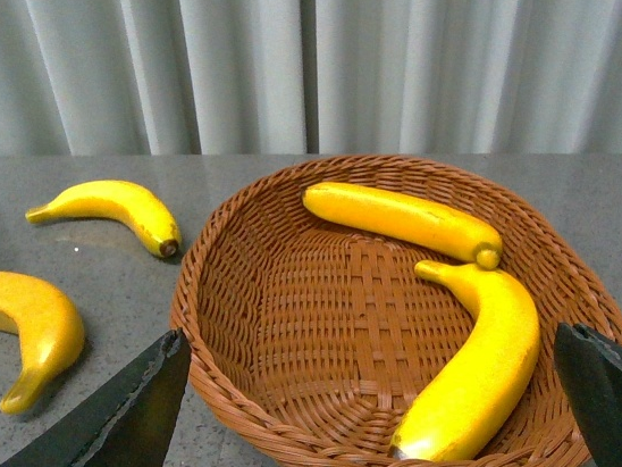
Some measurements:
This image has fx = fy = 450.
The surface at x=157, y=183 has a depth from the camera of 57.8cm.
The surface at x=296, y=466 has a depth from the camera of 17.2cm.
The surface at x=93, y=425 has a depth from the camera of 7.0cm.
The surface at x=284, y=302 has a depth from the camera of 34.1cm.
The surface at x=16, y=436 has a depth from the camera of 26.1cm.
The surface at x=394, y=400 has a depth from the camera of 26.2cm.
